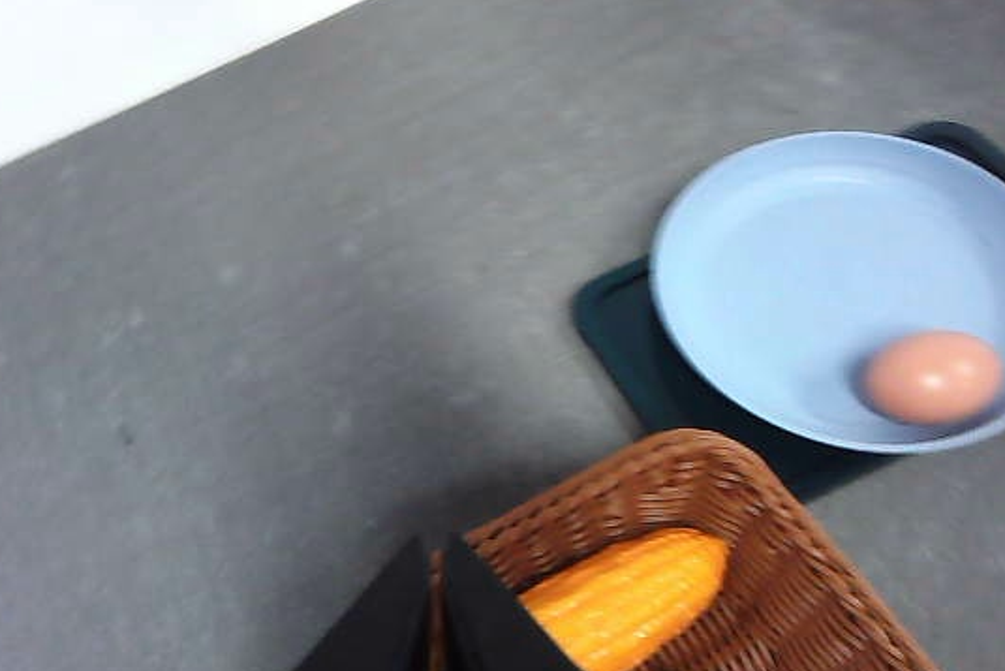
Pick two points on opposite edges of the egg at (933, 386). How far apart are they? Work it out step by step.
Physical size ≈ 4.4 cm
Edges: (933, 331), (933, 423)
Size in the image = 423 − 331 = 92 px
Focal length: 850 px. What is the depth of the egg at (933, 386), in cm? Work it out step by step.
Depth = focal length × physical size / size in the image = 850 × 4.4 / 92 = 40.7 cm
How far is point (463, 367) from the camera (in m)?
0.503
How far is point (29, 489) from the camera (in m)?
0.508
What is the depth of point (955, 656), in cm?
38.2
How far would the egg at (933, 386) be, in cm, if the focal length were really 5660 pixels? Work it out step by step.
Depth = focal length × physical size / size in the image = 5660 × 4.4 / 92 = 270.7 cm
